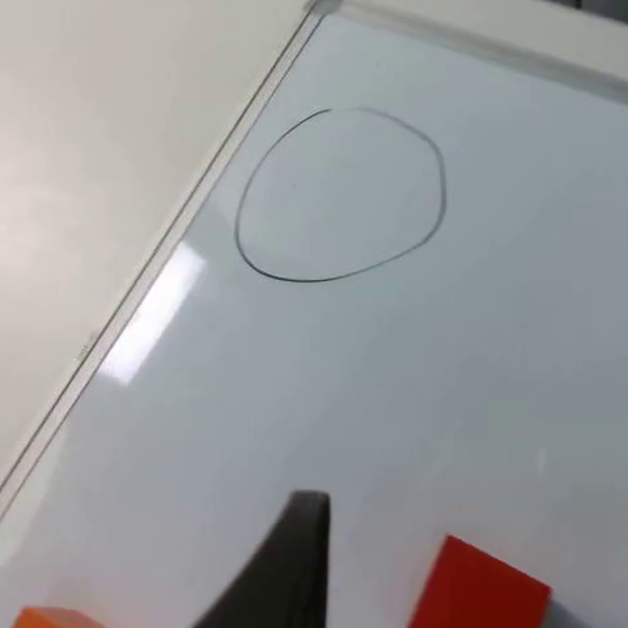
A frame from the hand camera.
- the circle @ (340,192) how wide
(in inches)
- 5.0 in
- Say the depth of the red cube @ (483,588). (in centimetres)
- 35.1 cm
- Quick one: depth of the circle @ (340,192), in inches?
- 19.2 in
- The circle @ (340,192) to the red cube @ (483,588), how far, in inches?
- 9.8 in
